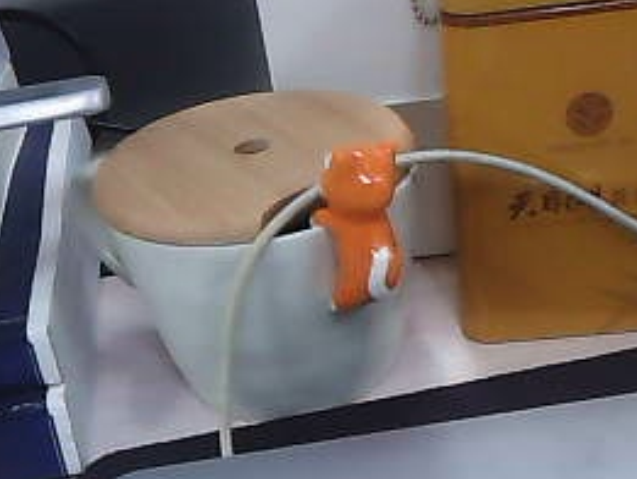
Prompt: Camera distance of the point at 313,96 (inches)? Number only.
Response: 15.4

Prompt: Is distance camera to the point at 521,255 smaller than 8 in? (yes/no)
Response: no

Prompt: Is the point at 50,147 nearer the camera than the point at 406,353 is? (yes/no)
Response: no

Prompt: What is the distance between the camera and the point at 591,106 (inches)? Number only.
Response: 13.6

Prompt: Give an estimate of the distance between the point at 406,353 and the point at 484,152. In inches, please. Number only.
Response: 3.1

Prompt: What's the range from the camera to the point at 484,152 (inches)? Number only.
Response: 13.7

Prompt: More than 30 in between the camera and the point at 152,402? (yes/no)
Response: no

